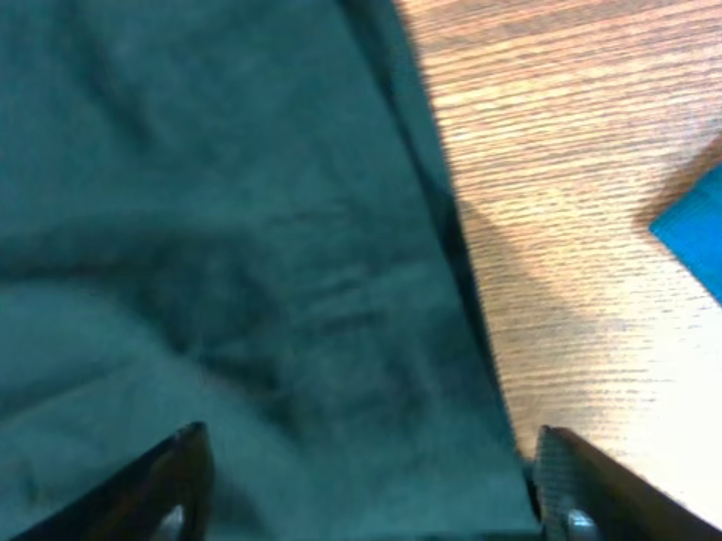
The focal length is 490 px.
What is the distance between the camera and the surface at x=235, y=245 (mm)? 184 mm
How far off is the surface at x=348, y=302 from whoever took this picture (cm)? 18.0 cm
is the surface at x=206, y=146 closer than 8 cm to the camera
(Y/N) N
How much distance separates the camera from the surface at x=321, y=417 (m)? 0.194 m
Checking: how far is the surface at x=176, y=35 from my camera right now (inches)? 6.6 in
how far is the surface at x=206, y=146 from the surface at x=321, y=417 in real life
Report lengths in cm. 11.1 cm
